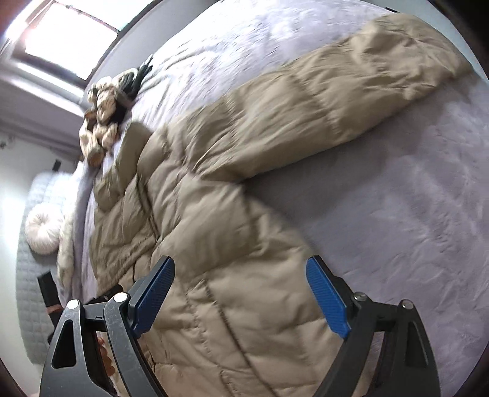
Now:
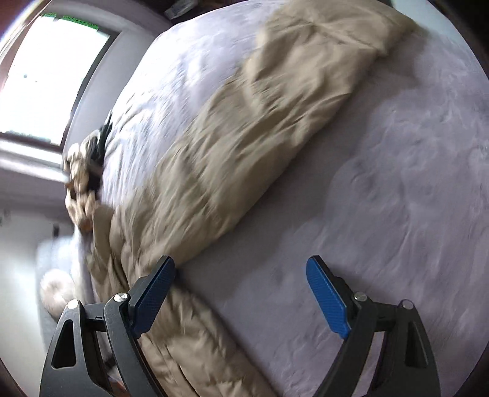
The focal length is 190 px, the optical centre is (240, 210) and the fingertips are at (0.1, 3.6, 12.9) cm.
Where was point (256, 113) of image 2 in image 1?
[370, 72]
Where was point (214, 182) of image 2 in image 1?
[339, 100]
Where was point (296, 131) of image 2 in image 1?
[405, 92]
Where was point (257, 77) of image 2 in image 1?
[365, 51]
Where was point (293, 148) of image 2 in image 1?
[405, 100]
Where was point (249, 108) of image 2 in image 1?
[361, 67]
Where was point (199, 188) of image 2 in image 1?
[316, 103]
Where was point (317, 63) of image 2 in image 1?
[416, 61]
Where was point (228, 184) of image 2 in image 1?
[357, 104]
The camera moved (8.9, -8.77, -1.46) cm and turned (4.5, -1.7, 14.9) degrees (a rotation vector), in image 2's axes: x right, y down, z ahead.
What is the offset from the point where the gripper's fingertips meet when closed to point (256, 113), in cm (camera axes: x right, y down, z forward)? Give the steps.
Match in image 1: (370, 72)
Lens distortion: too large to triangulate
Depth: about 15.0 cm
Right of the camera: about 1.4 cm
Down from the camera: about -8.5 cm
From the fingertips = (right, down, depth) - fingertips = (1.4, -8.5, 15.0) - (0.1, 3.6, 12.9) = (1.3, -12.1, 2.1) cm
Between the fingers? no
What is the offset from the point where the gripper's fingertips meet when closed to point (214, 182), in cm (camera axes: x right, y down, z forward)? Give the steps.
Match in image 1: (339, 100)
Lens distortion: too large to triangulate
Depth: about 16.4 cm
Right of the camera = (x - centre x) * depth / focal length = (214 - 240) * 16.4 / 190 = -2.2 cm
Down from the camera = (y - centre y) * depth / focal length = (182 - 210) * 16.4 / 190 = -2.4 cm
From the fingertips = (right, down, depth) - fingertips = (-2.2, -2.4, 16.4) - (0.1, 3.6, 12.9) = (-2.3, -6.0, 3.5) cm
Between the fingers? no
